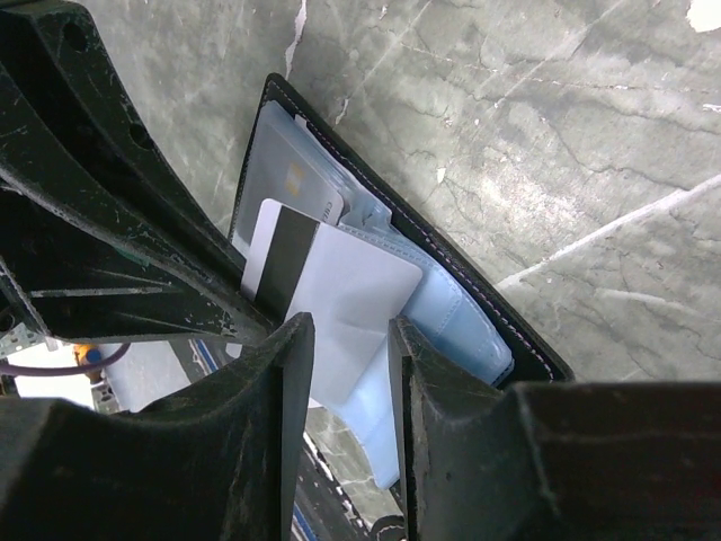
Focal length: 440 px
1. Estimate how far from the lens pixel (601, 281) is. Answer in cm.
about 10.4 cm
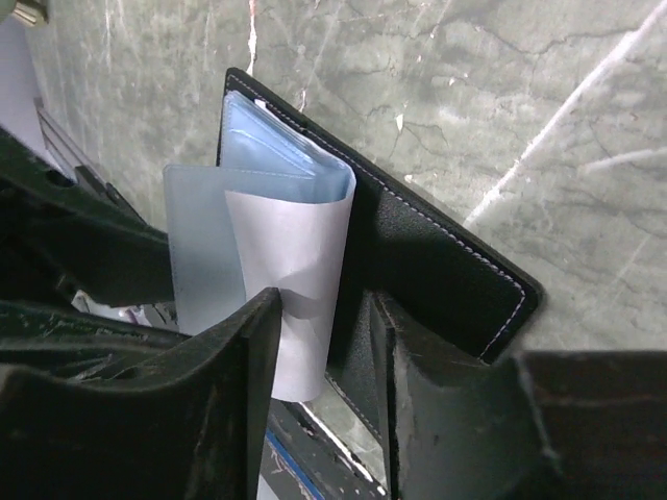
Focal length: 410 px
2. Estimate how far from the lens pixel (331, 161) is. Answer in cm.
about 14.7 cm
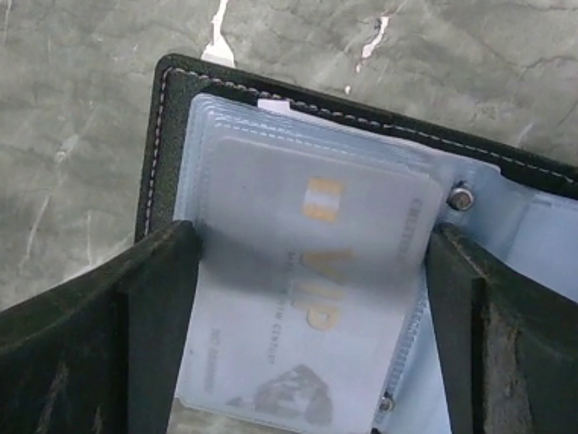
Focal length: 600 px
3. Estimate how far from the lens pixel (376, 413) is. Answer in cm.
about 17.9 cm
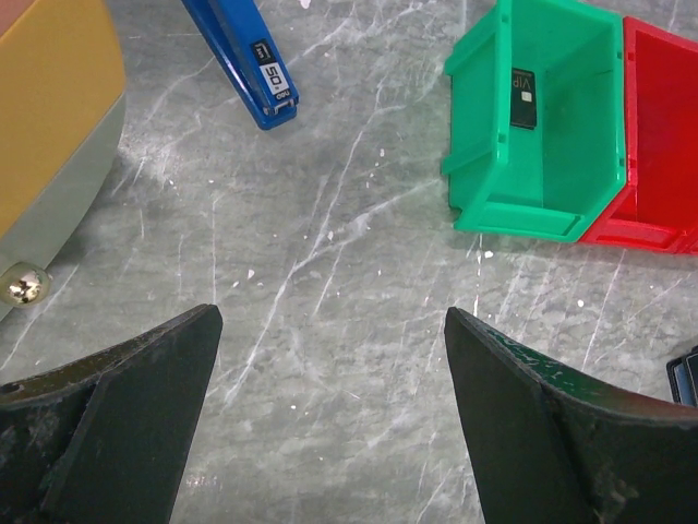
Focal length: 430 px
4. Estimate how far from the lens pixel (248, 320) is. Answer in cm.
about 30.7 cm
